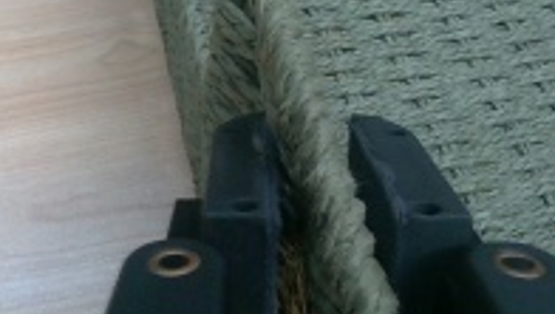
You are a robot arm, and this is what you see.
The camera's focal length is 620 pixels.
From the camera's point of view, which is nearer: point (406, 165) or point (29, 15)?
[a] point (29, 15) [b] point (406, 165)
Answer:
[b]
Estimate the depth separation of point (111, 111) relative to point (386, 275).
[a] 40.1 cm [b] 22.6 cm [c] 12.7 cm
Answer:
[c]
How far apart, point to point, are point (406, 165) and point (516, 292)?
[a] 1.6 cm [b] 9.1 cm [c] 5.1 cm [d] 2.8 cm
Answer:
[d]
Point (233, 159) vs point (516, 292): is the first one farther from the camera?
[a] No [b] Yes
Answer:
[b]
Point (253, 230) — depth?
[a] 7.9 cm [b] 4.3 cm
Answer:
[a]
